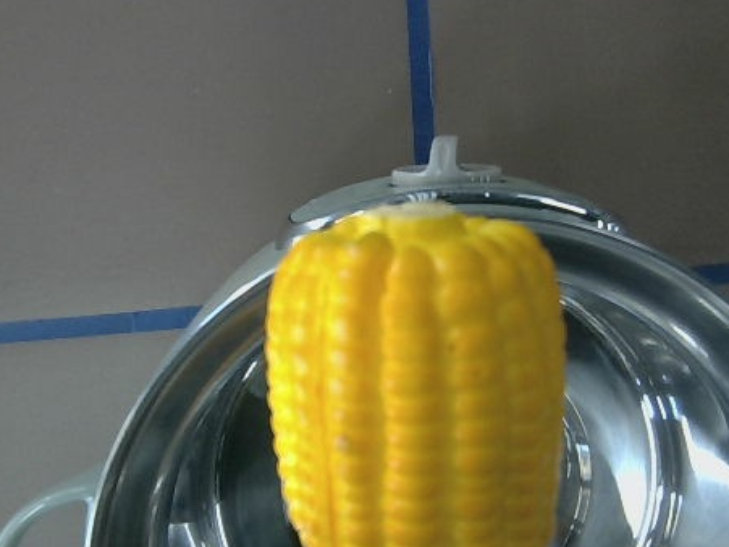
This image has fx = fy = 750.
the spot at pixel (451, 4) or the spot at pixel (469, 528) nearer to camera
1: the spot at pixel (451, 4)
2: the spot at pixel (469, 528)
2
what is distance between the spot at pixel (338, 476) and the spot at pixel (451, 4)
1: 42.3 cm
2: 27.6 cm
2
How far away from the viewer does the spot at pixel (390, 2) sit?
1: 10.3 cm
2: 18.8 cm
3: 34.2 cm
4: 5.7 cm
3
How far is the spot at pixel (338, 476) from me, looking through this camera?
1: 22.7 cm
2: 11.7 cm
2
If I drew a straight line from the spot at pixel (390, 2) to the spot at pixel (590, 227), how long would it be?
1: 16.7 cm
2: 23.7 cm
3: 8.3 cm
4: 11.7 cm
1
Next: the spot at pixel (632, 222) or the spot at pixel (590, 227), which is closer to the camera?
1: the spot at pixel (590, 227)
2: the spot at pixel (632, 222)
1
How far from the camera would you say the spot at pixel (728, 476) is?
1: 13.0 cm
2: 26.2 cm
2
